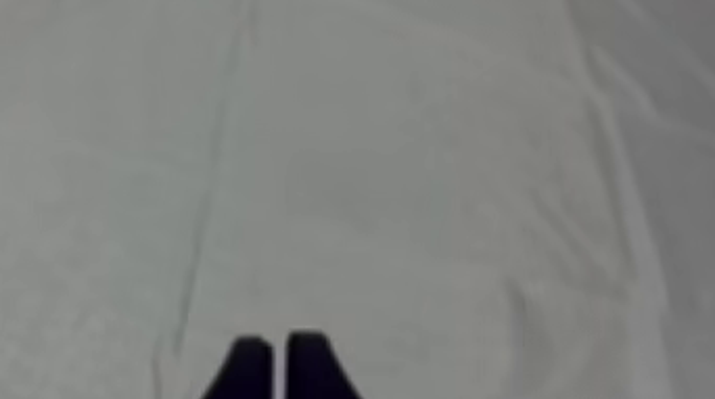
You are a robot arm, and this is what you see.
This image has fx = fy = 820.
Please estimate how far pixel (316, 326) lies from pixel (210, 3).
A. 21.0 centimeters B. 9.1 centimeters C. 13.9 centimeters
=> A
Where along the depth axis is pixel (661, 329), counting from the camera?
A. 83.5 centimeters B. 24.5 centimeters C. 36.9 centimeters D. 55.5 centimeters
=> C
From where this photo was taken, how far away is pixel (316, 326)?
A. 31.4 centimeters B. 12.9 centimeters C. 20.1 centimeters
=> A
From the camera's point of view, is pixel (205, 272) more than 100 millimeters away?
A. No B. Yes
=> B
